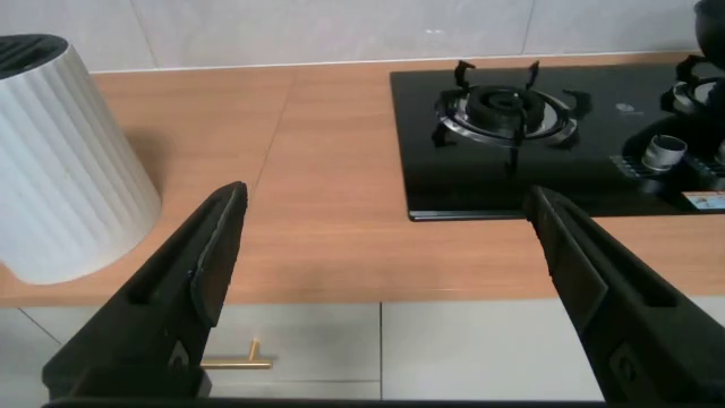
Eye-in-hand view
1. Estimate depth: the spot at x=165, y=107.
63.4 centimeters
2. In the actual world, the spot at x=465, y=340 is how far from the spot at x=165, y=107?
59.5 centimeters
3. how far apart the spot at x=224, y=22 and the spot at x=50, y=45
47.9 centimeters
4. dist the spot at x=359, y=195 to the spot at x=293, y=281?
14.0 centimeters
5. In this picture, how far from the camera is the spot at x=465, y=340?
46.0 centimeters
6. The spot at x=359, y=195 is how far from the camera?
45.5 centimeters
